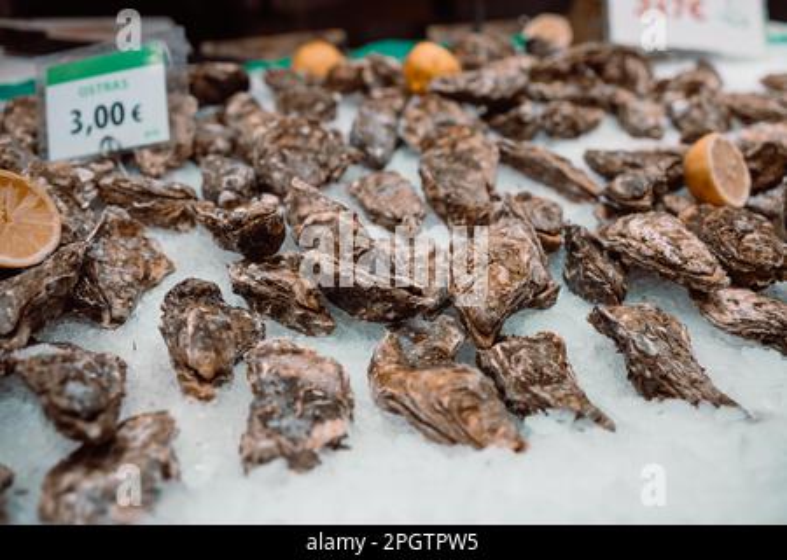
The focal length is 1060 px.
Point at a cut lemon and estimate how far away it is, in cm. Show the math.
Pixel: (717, 172)
Endpoints: (696, 142), (740, 207)
Span in the image = sqrt((740 - 696)^2 + (207 - 142)^2) = 78 px
True span ≈ 5.8 cm
Depth = focal length * true span / span in the image = 1060 * 5.8 / 78 = 78.8 cm
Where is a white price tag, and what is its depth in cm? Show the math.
Pixel: (107, 104)
Endpoints: (46, 126), (165, 81)
Span in the image = sqrt((165 - 46)^2 + (126 - 81)^2) = 127 px
True span ≈ 9.8 cm
Depth = focal length * true span / span in the image = 1060 * 9.8 / 127 = 81.8 cm
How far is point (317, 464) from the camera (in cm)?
59.6
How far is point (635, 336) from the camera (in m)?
0.656
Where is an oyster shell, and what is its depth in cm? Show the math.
Pixel: (439, 387)
Endpoints: (383, 340), (522, 450)
Span in the image = sqrt((522 - 383)^2 + (450 - 340)^2) = 177 px
True span ≈ 10.3 cm
Depth = focal length * true span / span in the image = 1060 * 10.3 / 177 = 61.7 cm
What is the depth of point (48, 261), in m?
0.659
